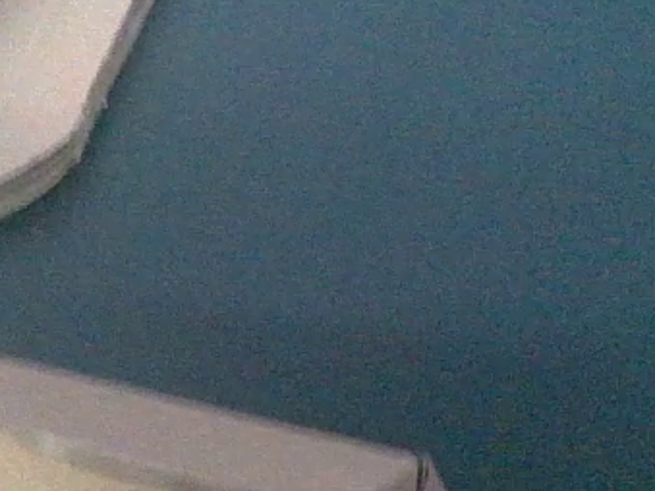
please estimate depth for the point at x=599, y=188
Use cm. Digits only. 30.2
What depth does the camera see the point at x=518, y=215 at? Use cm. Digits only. 30.4
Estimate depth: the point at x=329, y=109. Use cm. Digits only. 35.9
